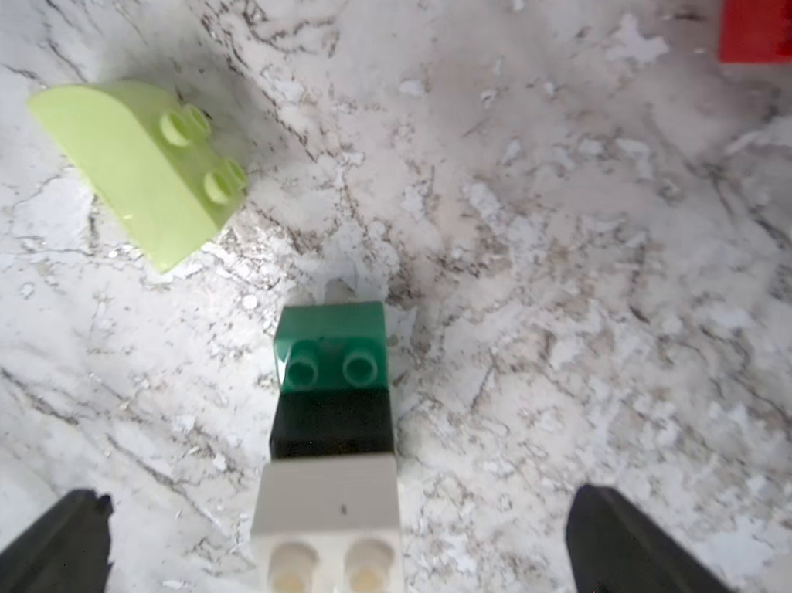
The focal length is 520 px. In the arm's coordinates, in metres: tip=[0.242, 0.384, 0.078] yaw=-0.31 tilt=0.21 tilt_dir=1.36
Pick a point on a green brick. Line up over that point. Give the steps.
Green brick: at (332, 341)
Where the gripper would land: (334, 381)
Gap right in the image ≈ -0.001 m
Gap up in the image ≈ 0.009 m
Image right, in the arm's axes = (cos(yaw), sin(yaw)) = (cos(-0.31), sin(-0.31)) = (0.952, -0.305)
Image up, in the arm's axes = (-sin(yaw), cos(yaw)) = (0.305, 0.952)
Move = gap right * image right + gap up * image up = -0.001 * (0.952, -0.305) + 0.009 * (0.305, 0.952) = (0.002, 0.009) m
Target = tip + move = (0.242, 0.384) + (0.002, 0.009) = (0.244, 0.393) m
Distance to move = sqrt(0.002^2 + 0.009^2) = 0.009 m
Lined up to begin with (within 0.02 m)? 0.009 < 0.02, so yes
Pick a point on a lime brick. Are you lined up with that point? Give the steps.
Lime brick: at (136, 169)
Where the gripper would land: (334, 381)
Gap right in the image ≈ -0.045 m
Gap up in the image ≈ 0.056 m
Image right, in the arm's axes = (cos(yaw), sin(yaw)) = (cos(-0.31), sin(-0.31)) = (0.952, -0.305)
Image up, in the arm's axes = (-sin(yaw), cos(yaw)) = (0.305, 0.952)
Move = gap right * image right + gap up * image up = -0.045 * (0.952, -0.305) + 0.056 * (0.305, 0.952) = (-0.026, 0.067) m
Target = tip + move = (0.242, 0.384) + (-0.026, 0.067) = (0.216, 0.451) m
Distance to move = sqrt((-0.026)^2 + 0.067^2) = 0.072 m
Lined up (within 0.02 m)? 0.072 >= 0.02, so no
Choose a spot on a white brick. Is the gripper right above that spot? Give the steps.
White brick: at (332, 513)
Where the gripper would land: (334, 381)
Gap right in the image ≈ 0.001 m
Gap up in the image ≈ -0.008 m
Image right, in the arm's axes = (cos(yaw), sin(yaw)) = (cos(-0.31), sin(-0.31)) = (0.952, -0.305)
Image up, in the arm's axes = (-sin(yaw), cos(yaw)) = (0.305, 0.952)
Move = gap right * image right + gap up * image up = 0.001 * (0.952, -0.305) + (-0.008) * (0.305, 0.952) = (-0.001, -0.008) m
Target = tip + move = (0.242, 0.384) + (-0.001, -0.008) = (0.241, 0.376) m
Distance to move = sqrt((-0.001)^2 + (-0.008)^2) = 0.008 m
Lined up (within 0.02 m)? 0.008 < 0.02, so yes
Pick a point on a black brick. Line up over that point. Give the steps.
Black brick: at (332, 432)
Where the gripper would land: (334, 381)
Gap right in the image ≈ 0.000 m
Gap up in the image ≈ -0.006 m
Image right, in the arm's axes = (cos(yaw), sin(yaw)) = (cos(-0.31), sin(-0.31)) = (0.952, -0.305)
Image up, in the arm's axes = (-sin(yaw), cos(yaw)) = (0.305, 0.952)
Move = gap right * image right + gap up * image up = 0.000 * (0.952, -0.305) + (-0.006) * (0.305, 0.952) = (-0.002, -0.006) m
Target = tip + move = (0.242, 0.384) + (-0.002, -0.006) = (0.240, 0.378) m
Distance to move = sqrt((-0.002)^2 + (-0.006)^2) = 0.006 m
Lined up to begin with (within 0.02 m)? 0.006 < 0.02, so yes
